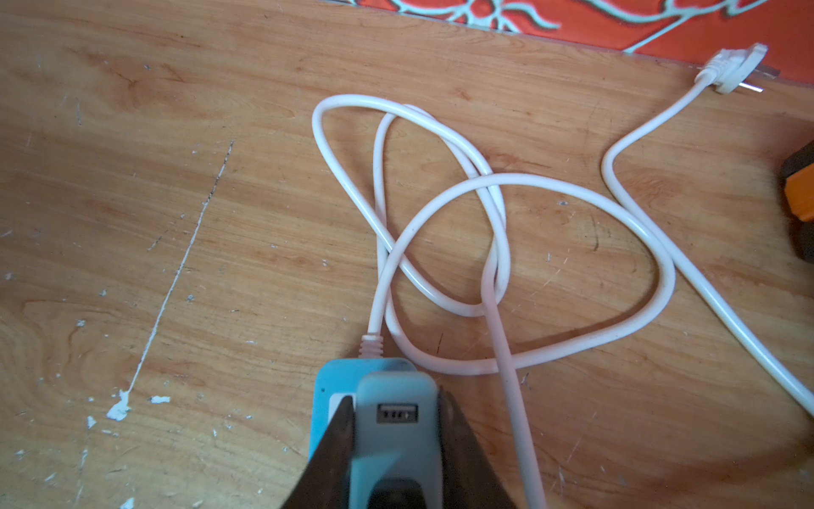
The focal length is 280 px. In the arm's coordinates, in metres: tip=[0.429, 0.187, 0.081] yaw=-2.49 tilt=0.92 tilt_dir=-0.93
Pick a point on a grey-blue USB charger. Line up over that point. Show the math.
Grey-blue USB charger: pixel (396, 440)
Going straight down, the gripper lands at: (400, 410)
Error right in the image ≈ 0.000 m
Error up in the image ≈ -0.007 m
Image right, in the arm's axes = (cos(yaw), sin(yaw)) = (cos(-2.49), sin(-2.49)) = (-0.795, -0.606)
Image up, in the arm's axes = (-sin(yaw), cos(yaw)) = (0.606, -0.795)
Move = error right * image right + error up * image up = 0.000 * (-0.795, -0.606) + (-0.007) * (0.606, -0.795) = (-0.004, 0.006) m
Goal = tip + move = (0.429, 0.187) + (-0.004, 0.006) = (0.425, 0.193) m
Distance to move = sqrt((-0.004)^2 + 0.006^2) = 0.007 m
Lined up before moving (within 0.02 m)? 0.007 < 0.02, so yes
